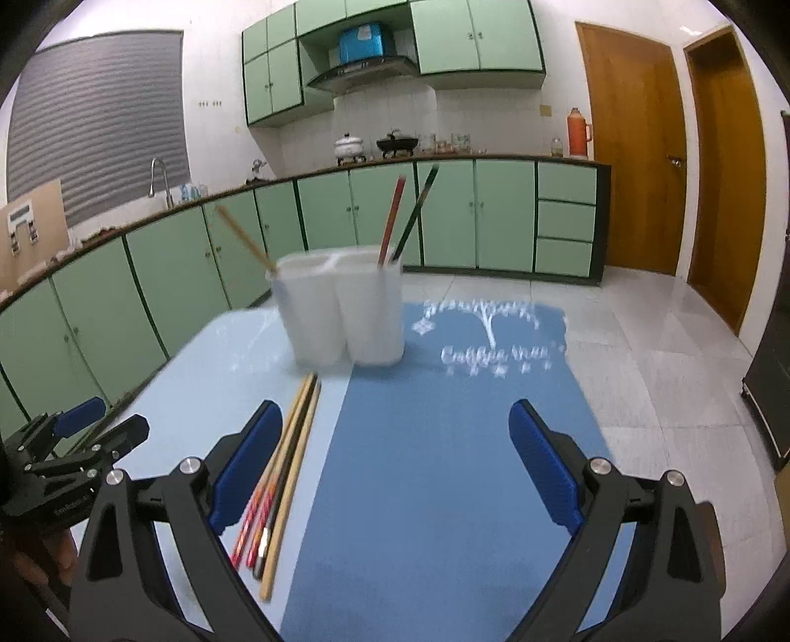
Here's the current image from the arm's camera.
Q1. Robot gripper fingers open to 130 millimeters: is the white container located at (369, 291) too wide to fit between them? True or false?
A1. false

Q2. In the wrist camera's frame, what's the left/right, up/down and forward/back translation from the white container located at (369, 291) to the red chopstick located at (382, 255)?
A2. right by 15 millimeters, up by 32 millimeters and back by 22 millimeters

